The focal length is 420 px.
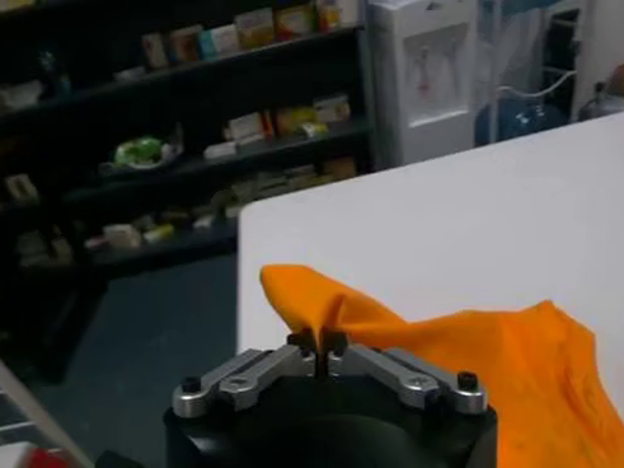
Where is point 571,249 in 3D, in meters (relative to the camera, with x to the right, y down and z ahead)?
(0.264, 0.016, 0.434)

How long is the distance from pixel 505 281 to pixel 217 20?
1660 millimetres

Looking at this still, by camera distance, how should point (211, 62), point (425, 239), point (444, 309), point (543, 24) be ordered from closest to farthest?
1. point (444, 309)
2. point (425, 239)
3. point (211, 62)
4. point (543, 24)

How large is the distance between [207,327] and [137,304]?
16.29 inches

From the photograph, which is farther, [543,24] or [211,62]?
[543,24]

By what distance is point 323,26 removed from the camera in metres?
1.601

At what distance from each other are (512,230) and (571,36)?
65.03 inches

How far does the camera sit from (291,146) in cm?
170.3

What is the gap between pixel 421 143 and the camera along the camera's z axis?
1.689 m

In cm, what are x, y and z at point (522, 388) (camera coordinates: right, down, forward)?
(14.6, 10.7, 29.3)

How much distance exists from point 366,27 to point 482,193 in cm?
120.0

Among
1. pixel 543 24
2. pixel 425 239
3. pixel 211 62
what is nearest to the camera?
pixel 425 239

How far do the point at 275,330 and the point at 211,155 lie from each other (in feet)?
4.719

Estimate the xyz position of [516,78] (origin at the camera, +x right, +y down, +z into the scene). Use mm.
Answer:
(946, -720, 1966)

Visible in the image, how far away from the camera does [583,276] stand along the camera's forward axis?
1.318 ft

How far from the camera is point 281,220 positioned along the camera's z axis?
0.593m

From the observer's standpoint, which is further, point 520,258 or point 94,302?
point 94,302

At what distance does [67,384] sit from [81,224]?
32.19 inches

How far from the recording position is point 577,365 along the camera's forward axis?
30.3 centimetres

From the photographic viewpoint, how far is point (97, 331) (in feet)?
5.630

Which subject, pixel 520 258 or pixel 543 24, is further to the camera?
pixel 543 24

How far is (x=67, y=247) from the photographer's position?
6.527 feet

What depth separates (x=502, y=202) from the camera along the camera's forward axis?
0.523 metres
